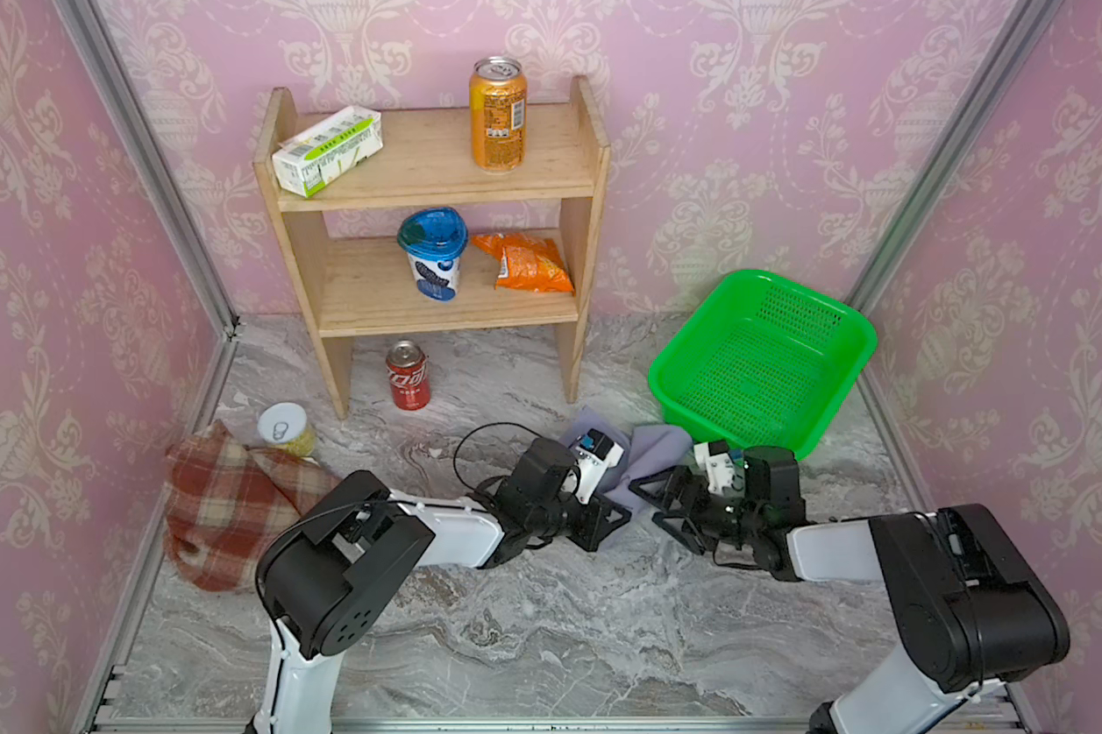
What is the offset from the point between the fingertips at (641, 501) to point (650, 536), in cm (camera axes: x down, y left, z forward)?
5.3, -1.5, 1.0
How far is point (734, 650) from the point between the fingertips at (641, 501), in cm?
22.4
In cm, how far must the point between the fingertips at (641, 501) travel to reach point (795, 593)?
23.9
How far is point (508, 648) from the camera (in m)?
0.852
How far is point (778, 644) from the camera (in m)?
0.856
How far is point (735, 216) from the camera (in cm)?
109.3
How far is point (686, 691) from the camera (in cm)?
81.8
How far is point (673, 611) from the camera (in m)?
0.881
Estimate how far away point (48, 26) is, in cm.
79.3
